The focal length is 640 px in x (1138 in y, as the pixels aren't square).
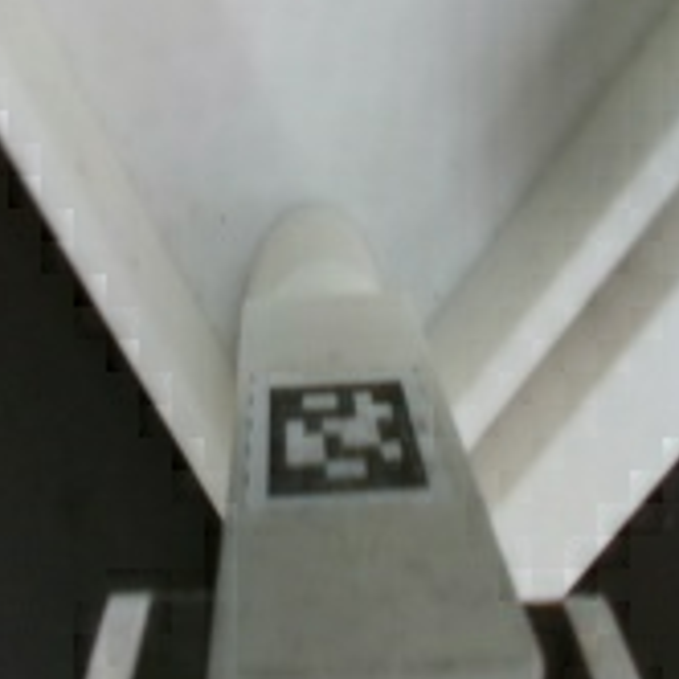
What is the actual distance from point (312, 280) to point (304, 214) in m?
0.019

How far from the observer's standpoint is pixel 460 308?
155 mm

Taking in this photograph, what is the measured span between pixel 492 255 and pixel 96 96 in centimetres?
9.4

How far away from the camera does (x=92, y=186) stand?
4.93 inches

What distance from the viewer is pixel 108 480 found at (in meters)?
0.160

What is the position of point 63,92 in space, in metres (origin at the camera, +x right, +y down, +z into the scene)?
(-0.057, -0.029, 0.131)

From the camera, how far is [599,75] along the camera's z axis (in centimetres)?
15.3

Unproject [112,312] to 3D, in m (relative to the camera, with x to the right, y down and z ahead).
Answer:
(-0.045, -0.003, 0.125)

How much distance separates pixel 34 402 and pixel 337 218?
0.253 feet

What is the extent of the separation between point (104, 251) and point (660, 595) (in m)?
0.158

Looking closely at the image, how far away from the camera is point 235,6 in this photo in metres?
0.139

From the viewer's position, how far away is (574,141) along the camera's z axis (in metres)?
0.154

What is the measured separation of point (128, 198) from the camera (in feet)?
0.463

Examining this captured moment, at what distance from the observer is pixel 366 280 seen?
0.144 meters

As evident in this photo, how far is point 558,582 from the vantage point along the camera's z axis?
14.4 centimetres

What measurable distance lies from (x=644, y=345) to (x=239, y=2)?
94 millimetres

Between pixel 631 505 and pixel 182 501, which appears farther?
pixel 182 501

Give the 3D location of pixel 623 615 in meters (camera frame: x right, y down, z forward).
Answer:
(0.080, 0.044, 0.188)

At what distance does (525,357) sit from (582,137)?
0.037 m
